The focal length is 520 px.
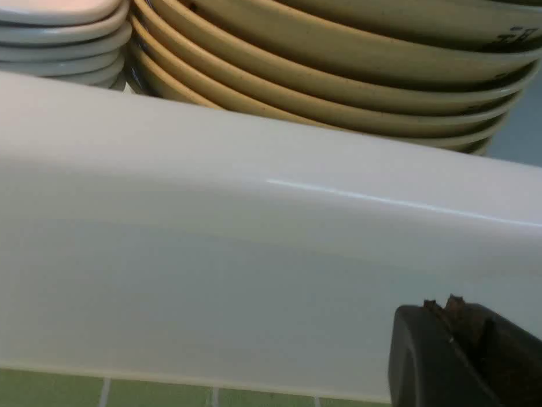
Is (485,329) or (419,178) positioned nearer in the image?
(485,329)

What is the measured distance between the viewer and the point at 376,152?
0.15 meters

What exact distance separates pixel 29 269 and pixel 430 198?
0.12 meters

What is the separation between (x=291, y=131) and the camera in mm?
152

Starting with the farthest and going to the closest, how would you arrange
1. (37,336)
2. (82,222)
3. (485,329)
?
(37,336), (82,222), (485,329)

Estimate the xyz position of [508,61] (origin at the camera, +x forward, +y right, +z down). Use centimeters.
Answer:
(22.4, 9.8, -5.9)

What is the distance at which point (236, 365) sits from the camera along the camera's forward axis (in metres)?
0.21

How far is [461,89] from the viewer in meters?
0.23

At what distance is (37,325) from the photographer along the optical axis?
0.18 m

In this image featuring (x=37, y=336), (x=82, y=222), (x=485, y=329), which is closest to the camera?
(x=485, y=329)

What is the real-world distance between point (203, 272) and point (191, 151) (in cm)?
4.5

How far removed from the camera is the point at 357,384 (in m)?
0.23

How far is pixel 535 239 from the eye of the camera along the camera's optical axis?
153 mm

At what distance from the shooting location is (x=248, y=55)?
0.21 m

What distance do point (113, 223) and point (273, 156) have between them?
47 mm

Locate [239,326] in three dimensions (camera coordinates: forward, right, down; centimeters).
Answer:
(18.9, -1.1, 4.5)

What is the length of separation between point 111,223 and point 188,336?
0.225 feet

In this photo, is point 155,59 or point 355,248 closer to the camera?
point 355,248

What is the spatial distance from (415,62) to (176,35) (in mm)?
99

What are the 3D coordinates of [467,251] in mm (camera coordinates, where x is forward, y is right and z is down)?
(154, 57, 14)

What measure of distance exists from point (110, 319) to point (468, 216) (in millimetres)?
122

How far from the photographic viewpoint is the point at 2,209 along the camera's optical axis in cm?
13.4
